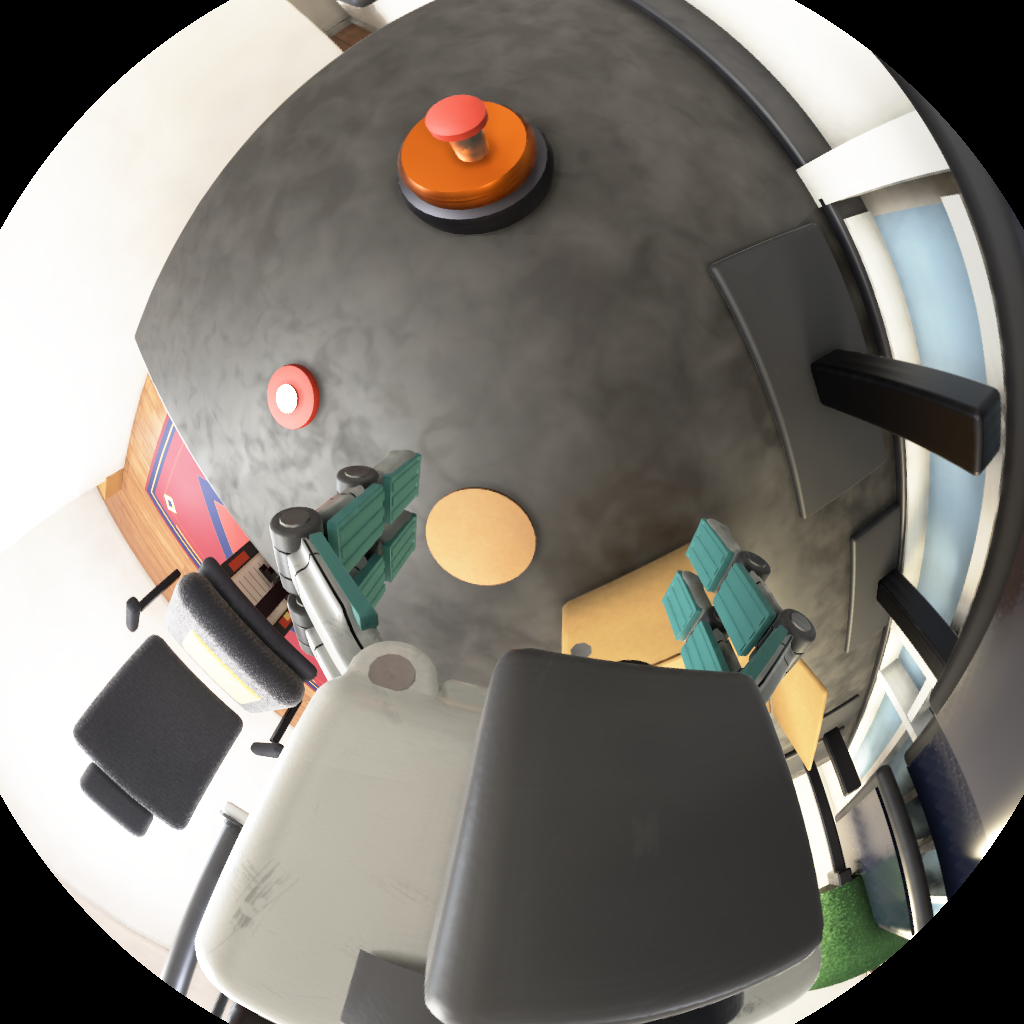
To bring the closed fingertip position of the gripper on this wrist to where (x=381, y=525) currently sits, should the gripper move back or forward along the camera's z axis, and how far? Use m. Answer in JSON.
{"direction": "back", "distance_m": 0.036}

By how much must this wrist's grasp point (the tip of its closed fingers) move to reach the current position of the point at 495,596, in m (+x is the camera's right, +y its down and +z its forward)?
(-0.033, 0.066, 0.161)

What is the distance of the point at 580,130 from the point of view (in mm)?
134

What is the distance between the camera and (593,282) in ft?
0.620

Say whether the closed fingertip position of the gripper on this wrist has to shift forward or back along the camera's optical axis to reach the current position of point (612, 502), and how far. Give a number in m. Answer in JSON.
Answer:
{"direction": "forward", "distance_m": 0.108}

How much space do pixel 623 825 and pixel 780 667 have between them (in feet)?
0.271

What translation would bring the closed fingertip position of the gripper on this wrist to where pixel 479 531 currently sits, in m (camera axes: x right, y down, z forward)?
(-0.044, 0.006, 0.127)

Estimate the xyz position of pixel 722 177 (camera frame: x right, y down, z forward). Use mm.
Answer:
(147, -234, 133)

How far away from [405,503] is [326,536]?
4.2cm

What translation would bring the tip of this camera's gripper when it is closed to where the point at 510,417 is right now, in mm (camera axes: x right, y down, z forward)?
(-19, -75, 89)

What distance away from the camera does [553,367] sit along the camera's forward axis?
0.218 meters

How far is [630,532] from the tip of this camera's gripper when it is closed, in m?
0.139

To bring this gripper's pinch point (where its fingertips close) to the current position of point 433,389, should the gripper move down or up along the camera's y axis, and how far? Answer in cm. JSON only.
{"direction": "up", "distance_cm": 9.6}

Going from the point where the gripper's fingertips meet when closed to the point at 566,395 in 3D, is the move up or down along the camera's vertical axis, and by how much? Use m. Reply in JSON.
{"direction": "up", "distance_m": 0.088}

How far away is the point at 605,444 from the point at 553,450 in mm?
37

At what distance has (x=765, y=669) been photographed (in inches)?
2.44

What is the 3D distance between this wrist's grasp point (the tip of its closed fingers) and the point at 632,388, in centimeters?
13.1

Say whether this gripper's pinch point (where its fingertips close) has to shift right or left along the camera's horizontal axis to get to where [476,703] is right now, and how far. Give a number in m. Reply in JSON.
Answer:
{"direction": "left", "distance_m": 0.024}

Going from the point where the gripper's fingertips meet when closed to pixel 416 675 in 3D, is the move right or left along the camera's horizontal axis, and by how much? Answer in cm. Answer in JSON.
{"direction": "left", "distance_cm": 3.3}

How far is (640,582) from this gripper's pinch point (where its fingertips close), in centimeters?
14.7
